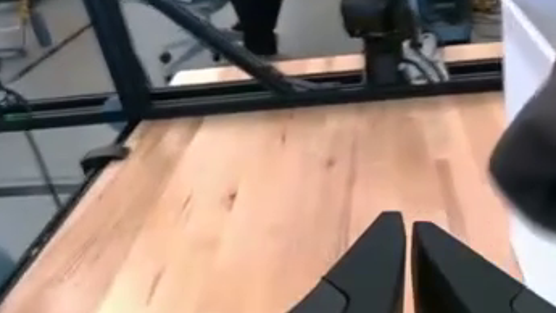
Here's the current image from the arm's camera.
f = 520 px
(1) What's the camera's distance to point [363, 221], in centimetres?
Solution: I'd say 51.6cm.
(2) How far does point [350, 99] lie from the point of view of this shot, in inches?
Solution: Looks like 29.1in.
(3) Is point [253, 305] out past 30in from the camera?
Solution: Nope
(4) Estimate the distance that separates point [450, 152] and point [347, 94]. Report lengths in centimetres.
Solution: roughly 19.8cm
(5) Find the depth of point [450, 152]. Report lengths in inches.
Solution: That's 23.2in.
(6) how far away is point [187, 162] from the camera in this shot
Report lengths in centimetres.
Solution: About 68.6cm from the camera.
